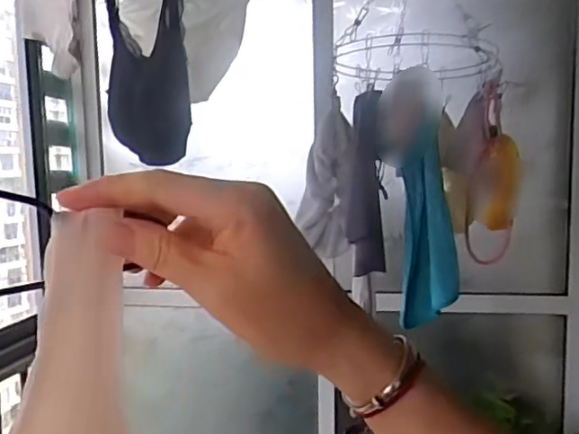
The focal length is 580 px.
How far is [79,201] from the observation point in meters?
0.27

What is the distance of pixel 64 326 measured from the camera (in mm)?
258

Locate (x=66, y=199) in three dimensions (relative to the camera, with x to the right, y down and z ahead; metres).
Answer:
(-0.104, -0.008, 0.272)

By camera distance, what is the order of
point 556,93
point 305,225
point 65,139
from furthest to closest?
1. point 65,139
2. point 556,93
3. point 305,225

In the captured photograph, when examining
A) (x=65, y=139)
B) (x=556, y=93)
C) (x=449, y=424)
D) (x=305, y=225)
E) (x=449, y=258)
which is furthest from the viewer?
(x=65, y=139)

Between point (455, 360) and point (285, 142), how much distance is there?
741 mm

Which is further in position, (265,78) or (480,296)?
(480,296)

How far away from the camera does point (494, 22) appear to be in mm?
1417

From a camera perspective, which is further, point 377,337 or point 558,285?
point 558,285

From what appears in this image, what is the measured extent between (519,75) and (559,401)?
0.84m

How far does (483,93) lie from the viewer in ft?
3.35

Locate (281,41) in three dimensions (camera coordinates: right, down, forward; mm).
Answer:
(-20, -461, 1540)

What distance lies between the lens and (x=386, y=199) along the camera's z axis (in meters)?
1.04

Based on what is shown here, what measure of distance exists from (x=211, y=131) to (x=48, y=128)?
1.550ft

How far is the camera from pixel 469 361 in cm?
148.2

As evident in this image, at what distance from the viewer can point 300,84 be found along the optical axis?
155.9 cm

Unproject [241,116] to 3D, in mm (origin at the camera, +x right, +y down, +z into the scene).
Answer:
(-130, -272, 1578)

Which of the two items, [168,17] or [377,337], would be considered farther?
[168,17]

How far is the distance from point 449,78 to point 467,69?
0.04m

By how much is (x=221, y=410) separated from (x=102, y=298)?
63.40 inches

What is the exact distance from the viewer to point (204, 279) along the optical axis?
25.9 centimetres

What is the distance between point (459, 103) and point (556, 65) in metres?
0.53

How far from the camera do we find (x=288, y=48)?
1544 mm
